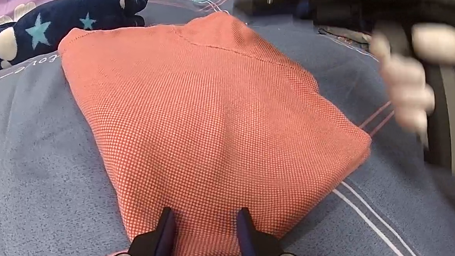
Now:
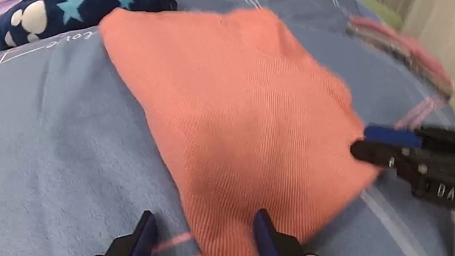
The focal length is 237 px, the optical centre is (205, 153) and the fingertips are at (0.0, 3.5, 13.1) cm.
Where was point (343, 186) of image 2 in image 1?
[315, 179]
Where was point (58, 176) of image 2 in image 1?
[15, 195]
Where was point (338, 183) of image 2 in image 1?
[309, 176]
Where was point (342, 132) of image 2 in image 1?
[311, 122]
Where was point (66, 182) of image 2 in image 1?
[21, 200]
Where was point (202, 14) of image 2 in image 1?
[157, 26]
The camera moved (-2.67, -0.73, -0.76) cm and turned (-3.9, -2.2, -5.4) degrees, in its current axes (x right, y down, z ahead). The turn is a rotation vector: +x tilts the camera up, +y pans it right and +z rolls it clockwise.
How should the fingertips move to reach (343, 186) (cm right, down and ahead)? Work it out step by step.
Same point in image 1: (315, 179)
Lens distortion: too large to triangulate
Estimated depth ≈ 14.0 cm
Right of the camera ≈ 9.4 cm
Down from the camera ≈ 2.2 cm
From the fingertips = (right, down, depth) - fingertips = (9.4, 2.2, 14.0) - (0.0, 3.5, 13.1) = (9.4, -1.3, 0.9) cm
If I closed now, would that point be between the fingertips? no
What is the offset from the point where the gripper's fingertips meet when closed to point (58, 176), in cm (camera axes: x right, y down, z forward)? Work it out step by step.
Same point in image 1: (15, 195)
Lens distortion: too large to triangulate
Estimated depth ≈ 12.7 cm
Right of the camera ≈ -9.2 cm
Down from the camera ≈ 1.4 cm
From the fingertips = (right, down, depth) - fingertips = (-9.2, 1.4, 12.7) - (0.0, 3.5, 13.1) = (-9.2, -2.1, -0.4) cm
If I closed now, would that point be between the fingertips? no
